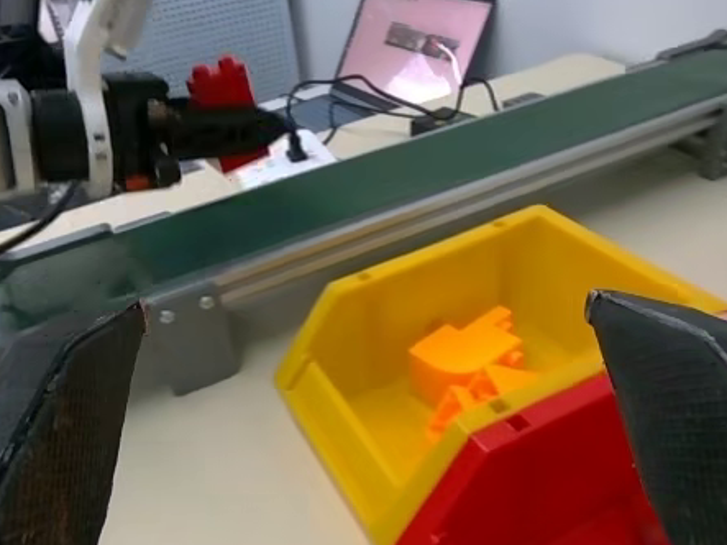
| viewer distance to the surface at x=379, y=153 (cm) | 47.1 |
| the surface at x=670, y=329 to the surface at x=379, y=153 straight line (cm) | 39.7 |
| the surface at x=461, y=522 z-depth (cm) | 23.9 |
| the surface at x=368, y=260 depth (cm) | 41.7 |
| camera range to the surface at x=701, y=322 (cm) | 8.4 |
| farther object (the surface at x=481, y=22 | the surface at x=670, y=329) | surface at x=481, y=22 |
